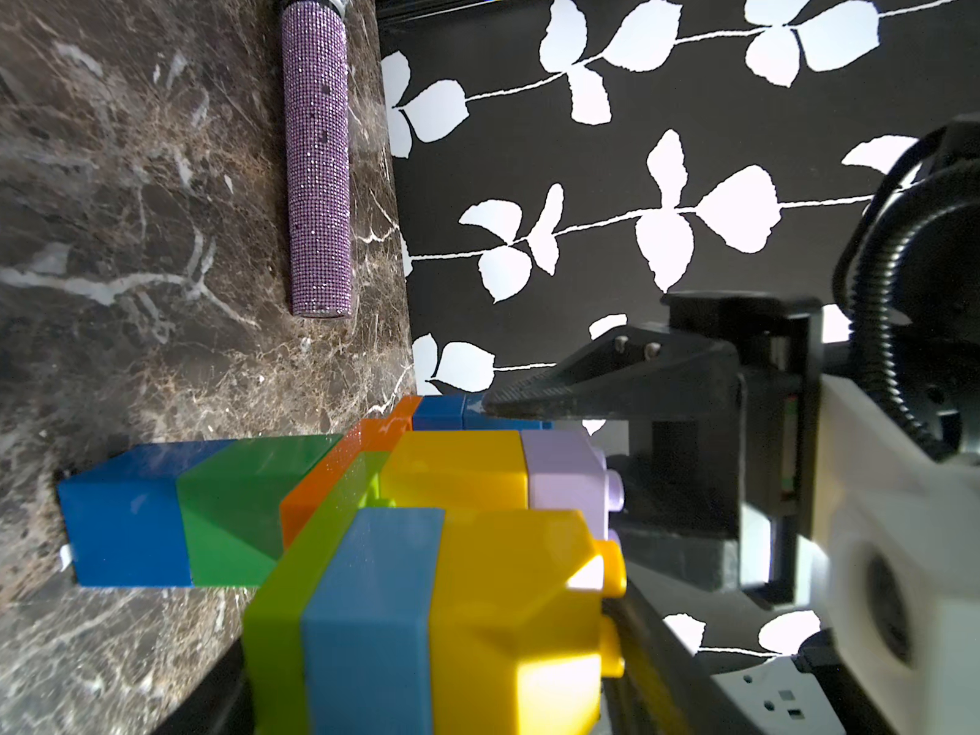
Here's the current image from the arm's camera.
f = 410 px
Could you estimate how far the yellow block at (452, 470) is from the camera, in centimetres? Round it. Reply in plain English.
From where the picture was taken, the yellow block at (452, 470) is about 10 cm away.
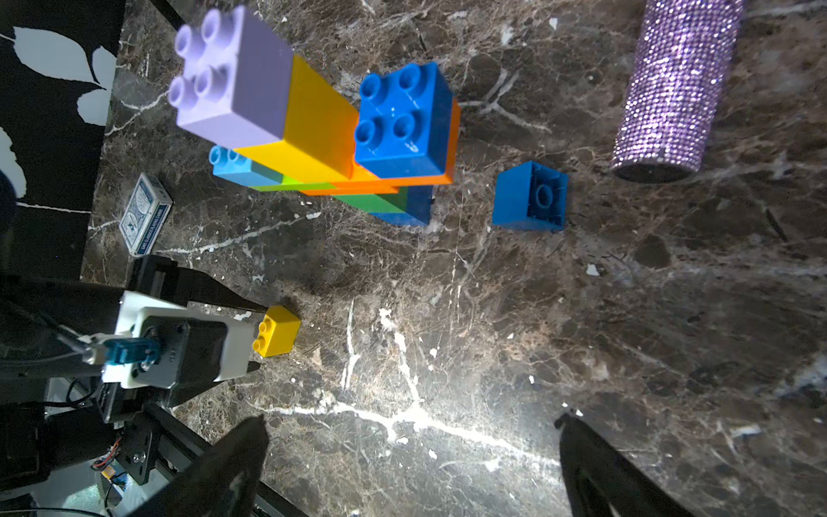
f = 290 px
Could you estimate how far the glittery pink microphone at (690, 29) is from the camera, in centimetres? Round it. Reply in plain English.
From where the picture was taken, the glittery pink microphone is about 13 cm away.
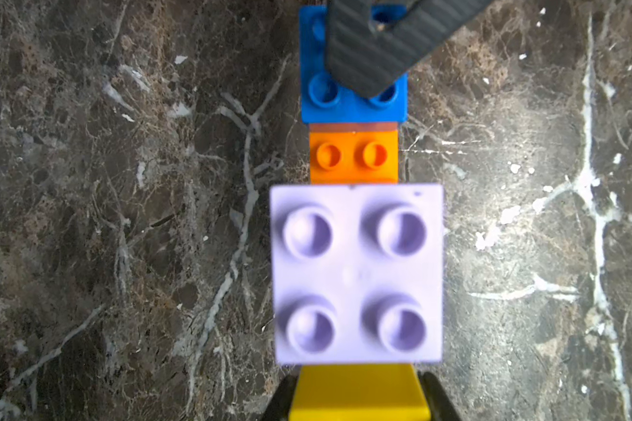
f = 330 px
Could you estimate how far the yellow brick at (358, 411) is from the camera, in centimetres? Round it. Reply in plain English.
From where the picture was taken, the yellow brick at (358, 411) is about 7 cm away.
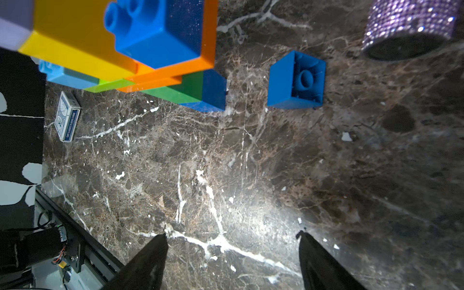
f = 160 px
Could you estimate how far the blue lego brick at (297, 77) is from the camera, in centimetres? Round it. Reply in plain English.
From where the picture was taken, the blue lego brick at (297, 77) is about 12 cm away.
